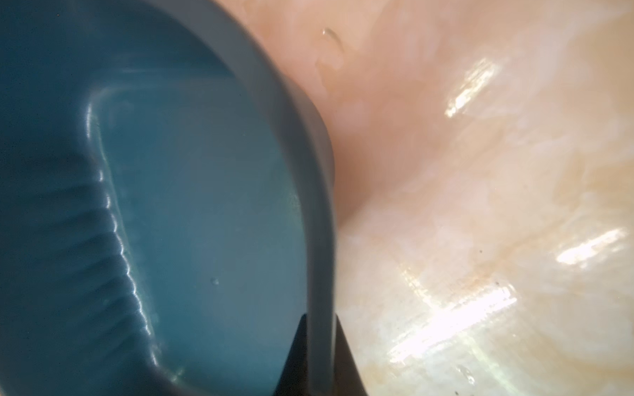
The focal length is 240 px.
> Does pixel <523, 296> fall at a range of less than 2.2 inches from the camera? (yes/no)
No
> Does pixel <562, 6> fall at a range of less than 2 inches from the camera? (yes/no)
No
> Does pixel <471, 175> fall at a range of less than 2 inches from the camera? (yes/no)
No
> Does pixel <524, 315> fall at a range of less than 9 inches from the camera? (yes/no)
Yes
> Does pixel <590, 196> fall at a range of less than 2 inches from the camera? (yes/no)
No
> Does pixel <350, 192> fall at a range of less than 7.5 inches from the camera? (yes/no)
Yes
